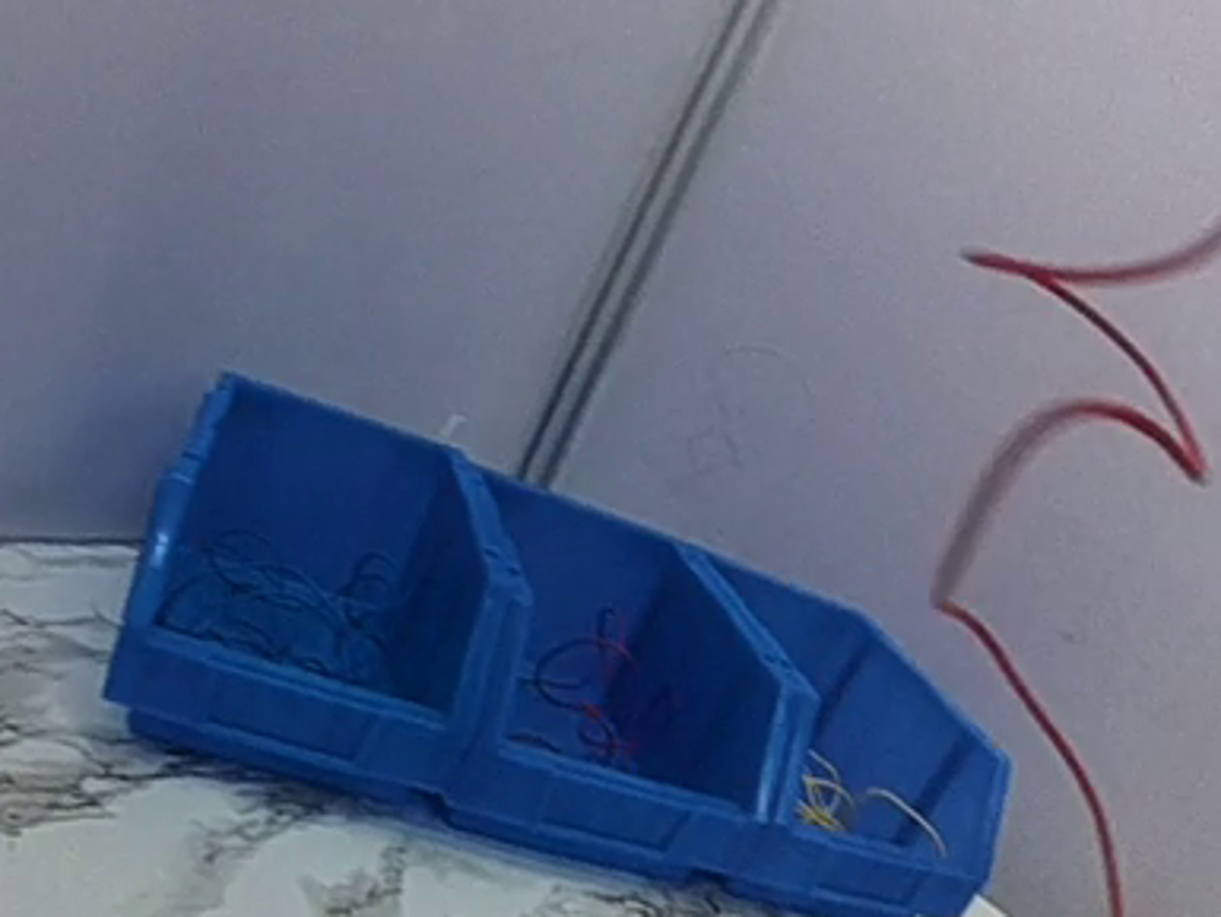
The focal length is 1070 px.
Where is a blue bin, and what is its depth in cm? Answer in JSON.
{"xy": [325, 604], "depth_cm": 63.0}
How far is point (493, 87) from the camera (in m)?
0.664
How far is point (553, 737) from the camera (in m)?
0.606
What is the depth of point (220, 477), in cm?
60.6
